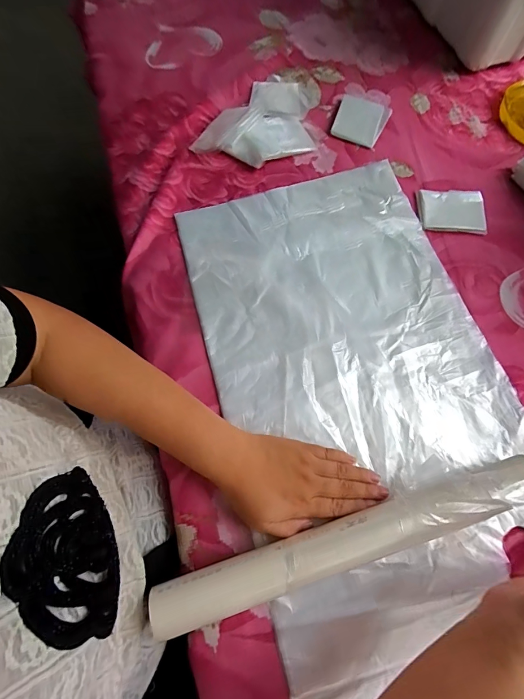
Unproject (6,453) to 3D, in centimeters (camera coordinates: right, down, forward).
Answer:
(-15.3, 6.2, 20.8)

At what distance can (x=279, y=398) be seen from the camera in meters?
0.373

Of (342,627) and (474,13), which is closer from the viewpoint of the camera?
(342,627)

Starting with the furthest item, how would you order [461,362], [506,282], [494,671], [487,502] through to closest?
1. [506,282]
2. [461,362]
3. [487,502]
4. [494,671]

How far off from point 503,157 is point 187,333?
50.0 centimetres

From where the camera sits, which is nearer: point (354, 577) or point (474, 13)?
point (354, 577)

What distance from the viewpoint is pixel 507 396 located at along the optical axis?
36.8 centimetres

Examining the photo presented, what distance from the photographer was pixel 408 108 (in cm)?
52.0

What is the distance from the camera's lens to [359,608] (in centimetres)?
30.7

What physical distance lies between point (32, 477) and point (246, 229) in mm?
352

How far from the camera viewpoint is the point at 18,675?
178 mm

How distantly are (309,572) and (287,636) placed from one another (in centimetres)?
6.5

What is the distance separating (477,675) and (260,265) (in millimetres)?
398

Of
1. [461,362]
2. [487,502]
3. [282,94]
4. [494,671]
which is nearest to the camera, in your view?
[494,671]

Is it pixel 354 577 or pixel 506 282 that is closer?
pixel 354 577

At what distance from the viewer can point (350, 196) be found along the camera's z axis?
18.11 inches

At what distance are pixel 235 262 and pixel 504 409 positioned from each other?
0.342 m

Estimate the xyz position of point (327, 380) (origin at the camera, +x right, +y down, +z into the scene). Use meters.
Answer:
(0.071, 0.034, 0.377)

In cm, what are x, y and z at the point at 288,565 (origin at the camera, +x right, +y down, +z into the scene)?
(2.3, 18.2, 29.3)

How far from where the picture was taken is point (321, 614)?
1.007 ft

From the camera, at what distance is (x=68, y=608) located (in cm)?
20.8

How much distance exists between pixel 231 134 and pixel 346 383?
1.194 ft

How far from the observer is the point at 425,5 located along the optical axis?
0.579m
